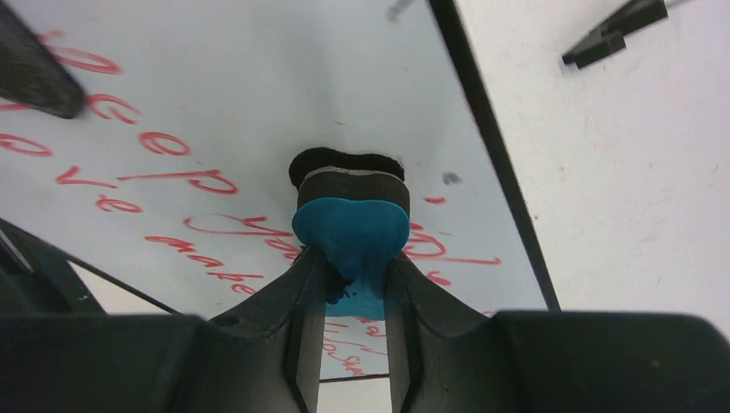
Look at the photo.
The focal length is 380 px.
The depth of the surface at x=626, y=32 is 269 mm.
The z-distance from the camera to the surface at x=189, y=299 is 210 mm.
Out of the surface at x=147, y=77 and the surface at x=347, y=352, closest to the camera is the surface at x=147, y=77.
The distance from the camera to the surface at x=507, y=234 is 157 mm.
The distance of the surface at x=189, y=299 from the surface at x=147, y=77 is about 141 mm.
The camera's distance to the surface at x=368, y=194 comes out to 111 mm.
